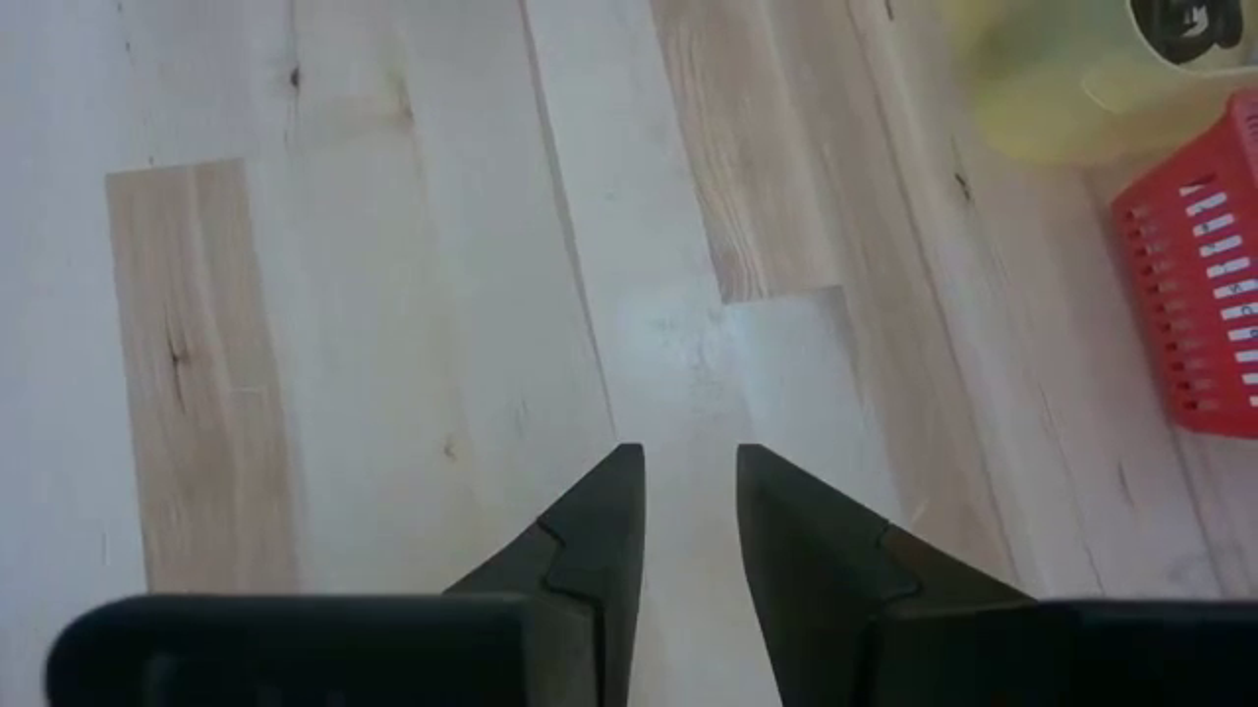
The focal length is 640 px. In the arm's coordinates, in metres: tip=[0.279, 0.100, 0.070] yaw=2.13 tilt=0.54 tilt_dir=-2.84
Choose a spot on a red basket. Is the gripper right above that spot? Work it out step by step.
Red basket: at (1186, 213)
Spot straight below the gripper: (621, 463)
Offset right in the picture ≈ 0.178 m
Offset up in the picture ≈ 0.079 m
Picture right, in the arm's axes = (cos(yaw), sin(yaw)) = (cos(2.13), sin(2.13)) = (-0.531, 0.848)
Picture up, in the arm's axes = (-sin(yaw), cos(yaw)) = (-0.848, -0.531)
Move = offset right · picture right + offset up · picture up = 0.178 · (-0.531, 0.848) + 0.079 · (-0.848, -0.531) = (-0.162, 0.109) m
Goal = tip + move = (0.279, 0.100) + (-0.162, 0.109) = (0.117, 0.209) m
Distance to move = √((-0.162)² + 0.109²) = 0.195 m
Lined up (within 0.02 m)? 0.195 ≥ 0.02, so no
